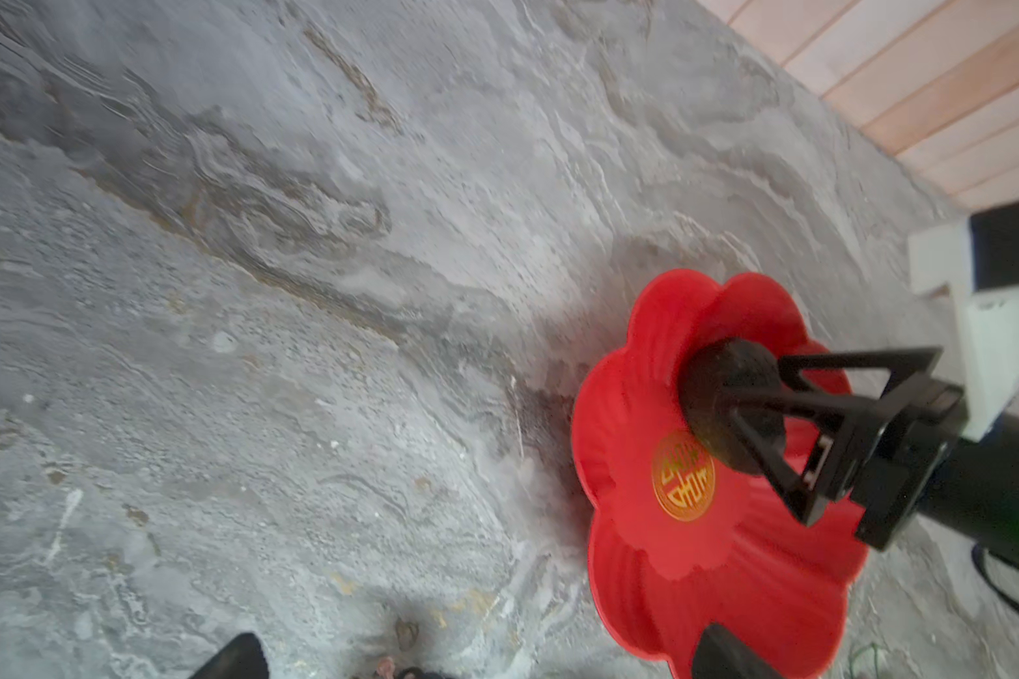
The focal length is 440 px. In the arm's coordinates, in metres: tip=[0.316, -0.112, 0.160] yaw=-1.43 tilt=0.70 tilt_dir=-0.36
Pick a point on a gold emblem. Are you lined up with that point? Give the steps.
Gold emblem: pixel (683, 470)
Going straight down, the gripper lands at: (365, 545)
Error right in the image ≈ 0.221 m
Error up in the image ≈ 0.035 m
Image right, in the arm's axes = (cos(yaw), sin(yaw)) = (cos(-1.43), sin(-1.43)) = (0.140, -0.990)
Image up, in the arm's axes = (-sin(yaw), cos(yaw)) = (0.990, 0.140)
Move = error right * image right + error up * image up = 0.221 * (0.140, -0.990) + 0.035 * (0.990, 0.140) = (0.066, -0.214) m
New position = tip + move = (0.316, -0.112) + (0.066, -0.214) = (0.382, -0.326) m
Distance to move = sqrt(0.066^2 + (-0.214)^2) = 0.224 m
Lined up (within 0.02 m)? 0.224 >= 0.02, so no
